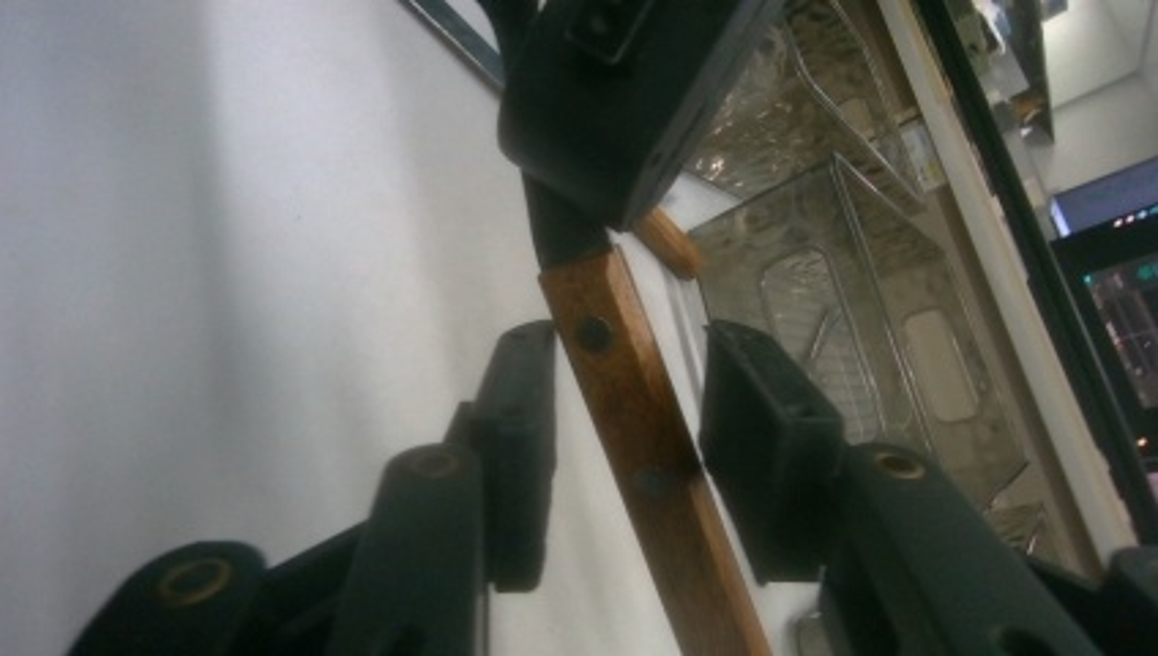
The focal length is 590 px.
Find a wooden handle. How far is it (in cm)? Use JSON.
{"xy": [588, 288], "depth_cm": 9.1}
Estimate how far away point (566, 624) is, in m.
0.162
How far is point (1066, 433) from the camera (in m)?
1.209
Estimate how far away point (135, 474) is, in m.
0.102
